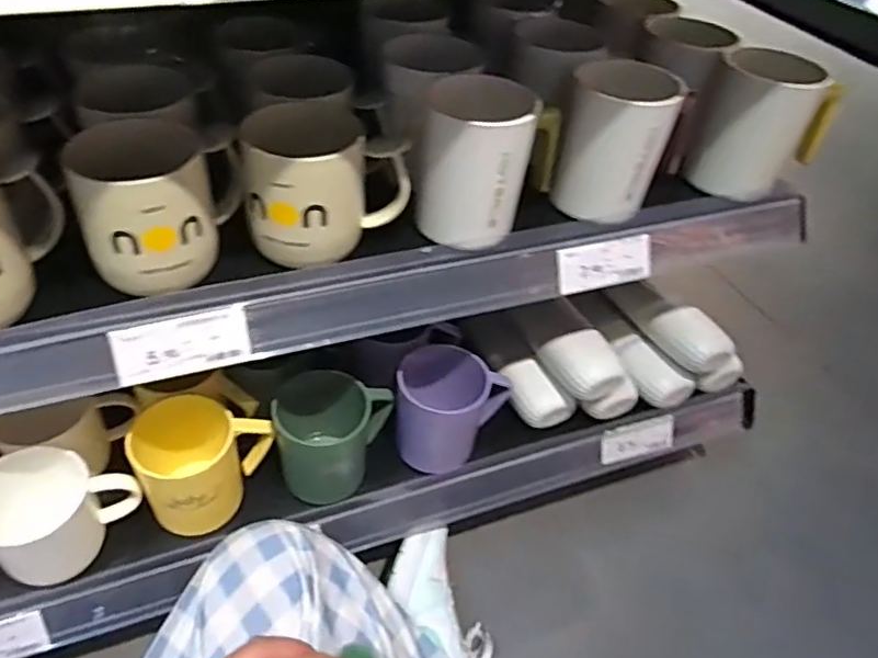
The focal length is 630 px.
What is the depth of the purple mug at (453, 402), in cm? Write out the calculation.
Endpoints: (447, 344), (447, 473)
True size ≈ 12.2 cm
Size in pixels = 473 - 344 = 129 px
Depth = focal length · true size / size in pixels = 630 · 12.2 / 129 = 59.6 cm
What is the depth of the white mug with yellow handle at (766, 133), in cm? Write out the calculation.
Endpoints: (783, 50), (733, 200)
True size ≈ 13.6 cm
Size in pixels = √((783 - 733)² + (200 - 50)²) = 158 px
Depth = focal length · true size / size in pixels = 630 · 13.6 / 158 = 54.2 cm
